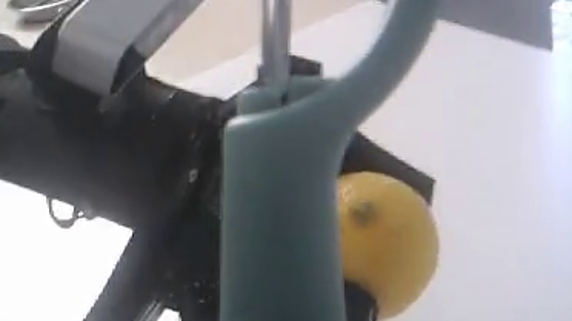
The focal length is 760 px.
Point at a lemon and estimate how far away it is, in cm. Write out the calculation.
Pixel: (388, 235)
Opposite edges: (385, 175), (393, 315)
Apparent span = sqrt((393 - 385)^2 + (315 - 175)^2) = 140 px
Real span ≈ 5.3 cm
Depth = focal length * real span / apparent span = 760 * 5.3 / 140 = 28.8 cm
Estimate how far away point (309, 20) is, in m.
1.283
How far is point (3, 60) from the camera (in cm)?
33.6
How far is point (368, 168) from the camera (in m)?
0.315
